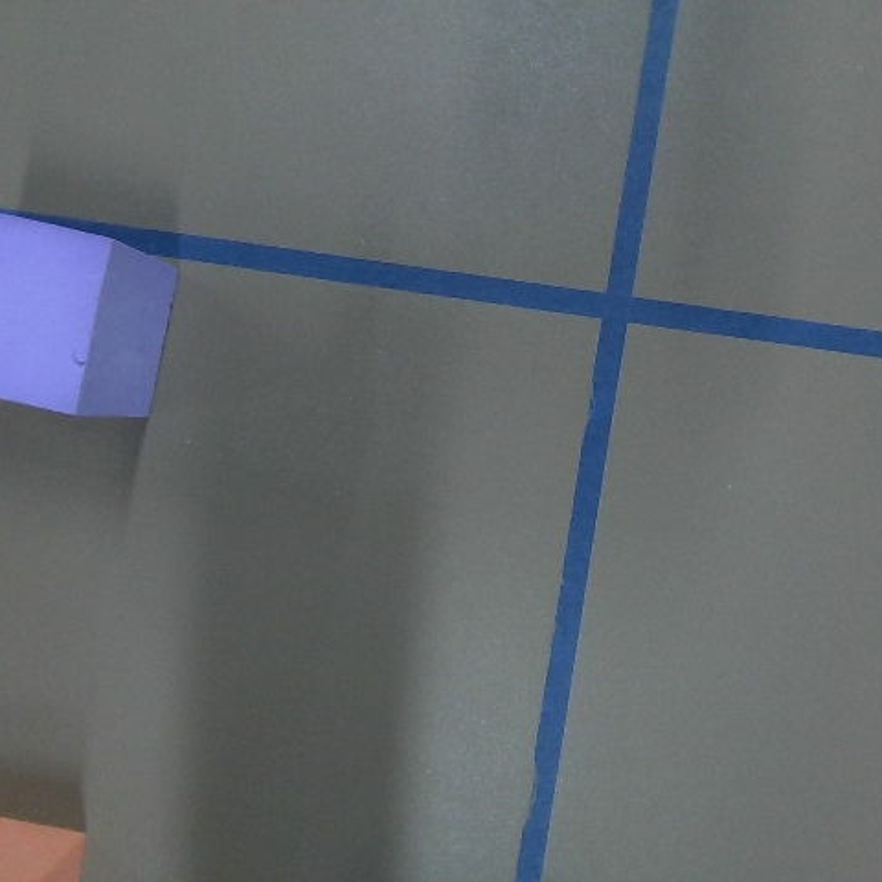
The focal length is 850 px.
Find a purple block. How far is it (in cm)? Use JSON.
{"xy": [37, 313], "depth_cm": 28.0}
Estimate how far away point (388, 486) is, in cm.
33.7
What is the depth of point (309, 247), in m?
0.337
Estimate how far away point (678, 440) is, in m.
0.332
